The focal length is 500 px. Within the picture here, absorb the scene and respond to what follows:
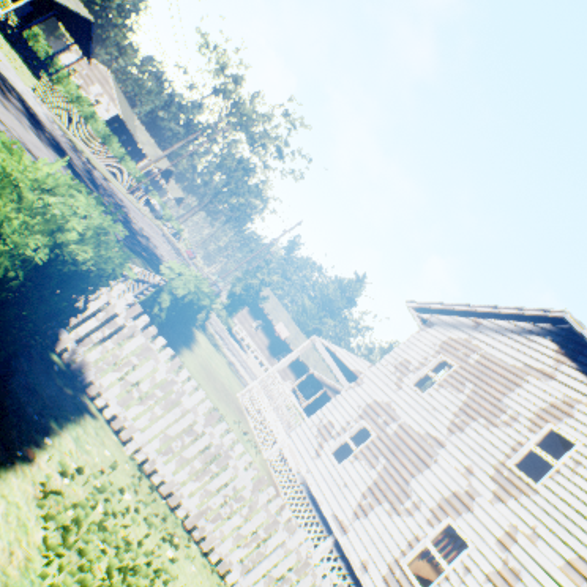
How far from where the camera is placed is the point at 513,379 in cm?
1477

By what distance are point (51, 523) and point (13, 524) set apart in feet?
1.70

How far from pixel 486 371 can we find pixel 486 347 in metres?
1.11

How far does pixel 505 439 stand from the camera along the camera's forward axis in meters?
13.3

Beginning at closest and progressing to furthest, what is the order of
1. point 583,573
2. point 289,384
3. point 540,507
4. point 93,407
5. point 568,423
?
point 93,407, point 583,573, point 540,507, point 568,423, point 289,384

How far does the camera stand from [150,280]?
12.3m

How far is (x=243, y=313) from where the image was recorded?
62111 mm

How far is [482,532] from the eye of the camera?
11823mm

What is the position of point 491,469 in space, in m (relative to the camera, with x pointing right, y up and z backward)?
(5.06, -4.41, -12.92)

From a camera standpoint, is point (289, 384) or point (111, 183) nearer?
point (111, 183)

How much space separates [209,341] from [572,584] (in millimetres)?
20699

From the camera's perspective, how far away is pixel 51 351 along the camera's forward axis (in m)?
7.43

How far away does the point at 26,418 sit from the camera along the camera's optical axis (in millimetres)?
5643

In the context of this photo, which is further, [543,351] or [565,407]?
[543,351]

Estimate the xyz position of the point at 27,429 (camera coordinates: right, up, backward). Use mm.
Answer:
(-2693, -1364, -5532)

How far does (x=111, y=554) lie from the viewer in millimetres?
5374

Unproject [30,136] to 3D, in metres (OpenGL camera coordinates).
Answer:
(-9.42, 5.75, -18.52)

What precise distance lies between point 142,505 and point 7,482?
2.49m

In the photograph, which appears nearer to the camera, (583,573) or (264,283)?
(583,573)

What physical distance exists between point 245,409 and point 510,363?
11.5m

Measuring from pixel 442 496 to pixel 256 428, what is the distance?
404 inches

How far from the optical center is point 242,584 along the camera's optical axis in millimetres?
7591

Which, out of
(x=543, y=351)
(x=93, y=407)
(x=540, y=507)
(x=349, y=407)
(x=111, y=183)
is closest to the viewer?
(x=93, y=407)
